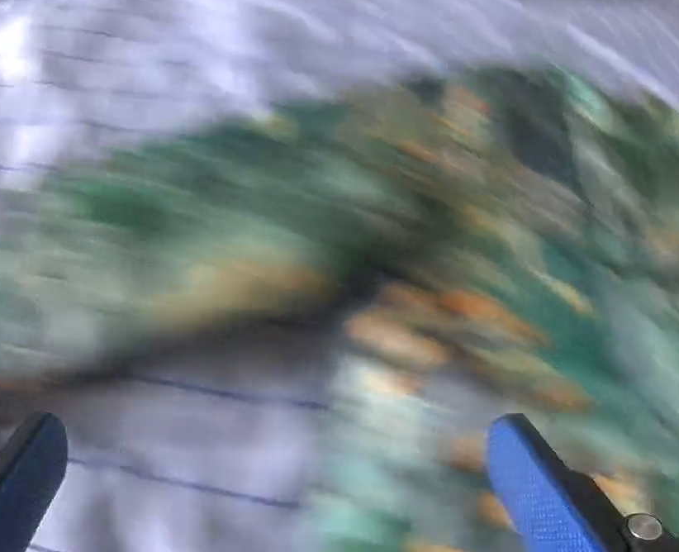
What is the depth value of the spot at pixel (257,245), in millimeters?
It's 268mm away.
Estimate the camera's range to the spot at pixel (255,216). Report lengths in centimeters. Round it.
29cm or so.
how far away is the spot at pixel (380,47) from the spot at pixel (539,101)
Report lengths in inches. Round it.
Estimated: 7in.
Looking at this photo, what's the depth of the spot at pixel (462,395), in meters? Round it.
0.24m, roughly.
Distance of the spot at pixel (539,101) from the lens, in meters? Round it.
It's 0.42m away.
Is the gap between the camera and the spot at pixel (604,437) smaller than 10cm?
no
